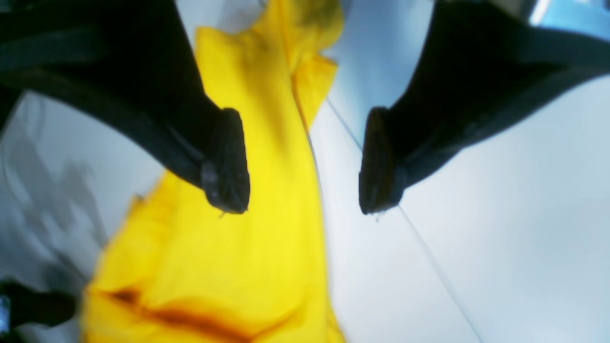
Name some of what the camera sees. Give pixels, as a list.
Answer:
- t-shirt (258, 228)
- white table (500, 215)

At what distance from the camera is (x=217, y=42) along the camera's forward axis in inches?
9.74

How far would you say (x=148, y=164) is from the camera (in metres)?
0.281
